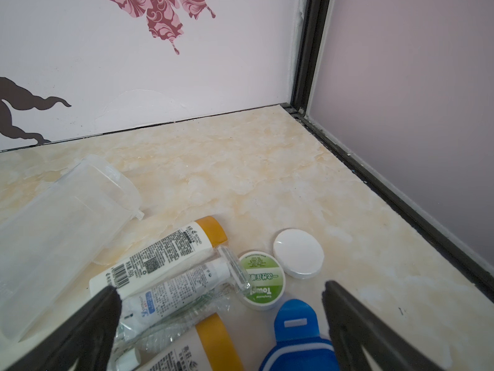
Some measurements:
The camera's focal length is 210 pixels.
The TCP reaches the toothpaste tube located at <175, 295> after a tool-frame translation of 3.6cm left, 6.0cm down and 4.3cm forward.
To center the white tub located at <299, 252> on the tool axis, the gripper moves 7.4cm right and 6.3cm down.
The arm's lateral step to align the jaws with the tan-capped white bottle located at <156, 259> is 5.9cm left.
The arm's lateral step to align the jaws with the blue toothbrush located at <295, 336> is 5.5cm right.
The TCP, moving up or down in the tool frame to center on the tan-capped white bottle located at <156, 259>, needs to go 5.7cm down.
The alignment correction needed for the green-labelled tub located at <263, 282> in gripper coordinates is 3.5cm right and 7.0cm down.
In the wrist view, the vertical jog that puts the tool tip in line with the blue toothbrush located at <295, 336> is 8.3cm down.
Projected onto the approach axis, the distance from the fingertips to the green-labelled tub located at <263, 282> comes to 6.2cm.
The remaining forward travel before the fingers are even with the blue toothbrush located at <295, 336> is 2.9cm.
